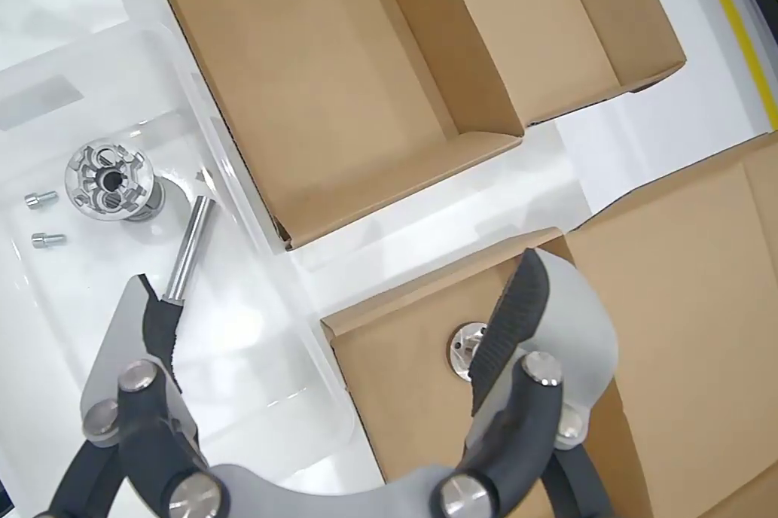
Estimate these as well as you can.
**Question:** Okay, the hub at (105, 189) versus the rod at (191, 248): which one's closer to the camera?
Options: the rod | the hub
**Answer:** the hub

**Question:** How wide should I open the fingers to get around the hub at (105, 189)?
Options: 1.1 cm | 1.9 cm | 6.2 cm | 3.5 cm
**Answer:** 6.2 cm

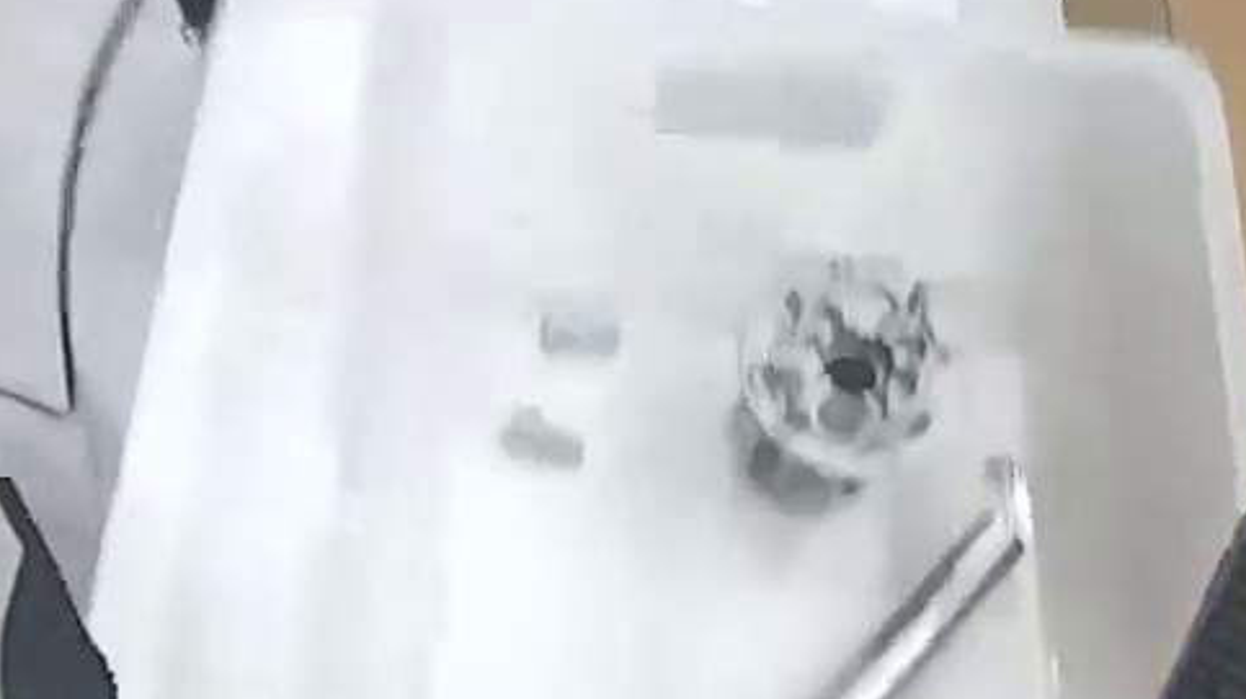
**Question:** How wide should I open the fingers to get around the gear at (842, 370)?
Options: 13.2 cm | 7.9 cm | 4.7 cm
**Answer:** 4.7 cm

